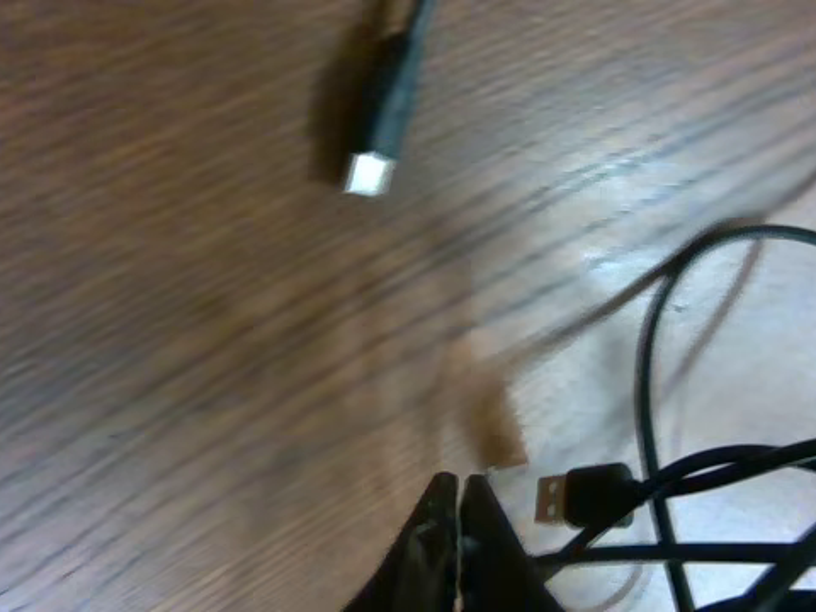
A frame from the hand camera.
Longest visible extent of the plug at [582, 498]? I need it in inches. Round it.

Around 1 inch, longest side.

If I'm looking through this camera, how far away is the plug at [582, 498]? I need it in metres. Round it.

Approximately 0.15 metres.

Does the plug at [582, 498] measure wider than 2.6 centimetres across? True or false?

false

